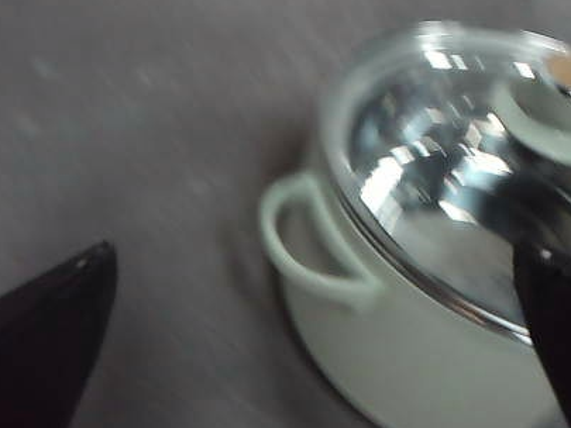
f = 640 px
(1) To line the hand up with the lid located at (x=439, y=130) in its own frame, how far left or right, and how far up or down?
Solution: right by 8.3 centimetres / down by 8.0 centimetres
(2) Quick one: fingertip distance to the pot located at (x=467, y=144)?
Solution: 32.5 centimetres
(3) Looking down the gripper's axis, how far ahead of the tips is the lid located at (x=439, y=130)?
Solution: 29.1 centimetres
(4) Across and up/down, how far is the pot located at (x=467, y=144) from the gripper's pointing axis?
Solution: right by 10.4 centimetres / down by 9.1 centimetres
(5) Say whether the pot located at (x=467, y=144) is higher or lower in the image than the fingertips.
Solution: higher
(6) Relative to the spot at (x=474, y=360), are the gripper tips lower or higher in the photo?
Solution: higher
